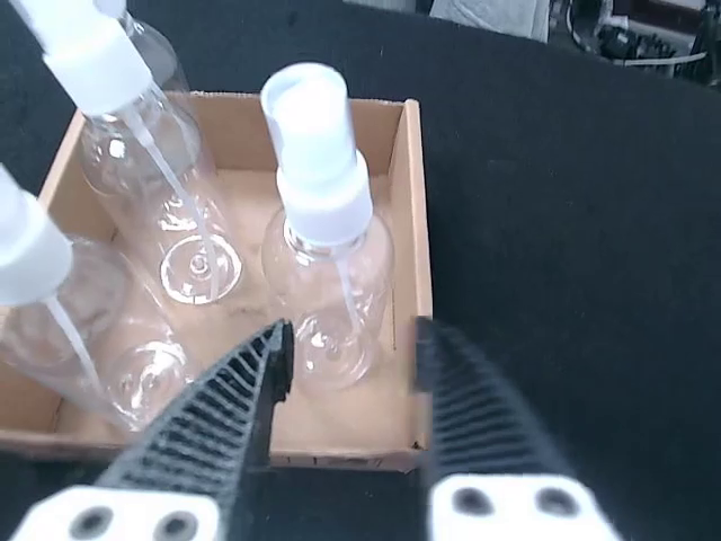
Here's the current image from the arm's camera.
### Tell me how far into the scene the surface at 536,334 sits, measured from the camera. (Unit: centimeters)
Approximately 23.3 cm.

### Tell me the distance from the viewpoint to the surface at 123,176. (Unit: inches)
Approximately 6.6 in.

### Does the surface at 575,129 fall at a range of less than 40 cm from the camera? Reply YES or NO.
YES.

